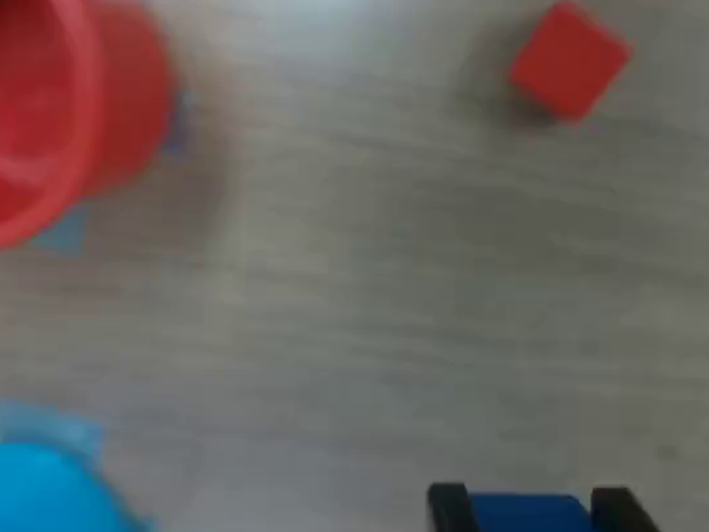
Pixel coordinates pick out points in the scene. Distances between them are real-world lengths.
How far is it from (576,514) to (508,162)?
140 millimetres

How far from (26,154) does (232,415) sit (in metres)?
0.116

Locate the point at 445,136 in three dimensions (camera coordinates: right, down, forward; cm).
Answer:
(3.0, -4.3, 26.1)

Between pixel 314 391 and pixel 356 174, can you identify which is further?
pixel 314 391

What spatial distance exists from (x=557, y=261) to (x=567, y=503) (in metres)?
0.129

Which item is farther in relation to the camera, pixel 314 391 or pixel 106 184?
pixel 314 391

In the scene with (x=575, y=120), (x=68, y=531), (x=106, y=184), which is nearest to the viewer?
(x=106, y=184)

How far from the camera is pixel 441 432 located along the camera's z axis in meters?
0.286

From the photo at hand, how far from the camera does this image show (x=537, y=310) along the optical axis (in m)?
0.271

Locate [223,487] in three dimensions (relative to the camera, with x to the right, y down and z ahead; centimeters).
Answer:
(-4.9, 8.4, 30.4)

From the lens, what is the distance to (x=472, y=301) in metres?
0.273

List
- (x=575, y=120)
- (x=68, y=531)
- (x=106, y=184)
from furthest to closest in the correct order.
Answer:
1. (x=68, y=531)
2. (x=575, y=120)
3. (x=106, y=184)

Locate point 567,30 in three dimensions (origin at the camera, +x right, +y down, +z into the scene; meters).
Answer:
(0.060, -0.066, 0.223)

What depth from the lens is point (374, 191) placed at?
26.8 centimetres

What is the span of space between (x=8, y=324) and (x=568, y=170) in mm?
208

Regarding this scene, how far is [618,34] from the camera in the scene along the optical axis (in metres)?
0.246

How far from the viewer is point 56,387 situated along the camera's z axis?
303 mm

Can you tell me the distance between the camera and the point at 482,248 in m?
0.268

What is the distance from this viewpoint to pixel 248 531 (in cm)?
30.7

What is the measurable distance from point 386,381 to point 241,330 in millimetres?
55

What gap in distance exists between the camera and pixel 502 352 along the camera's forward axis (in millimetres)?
276

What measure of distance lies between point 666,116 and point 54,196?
182mm
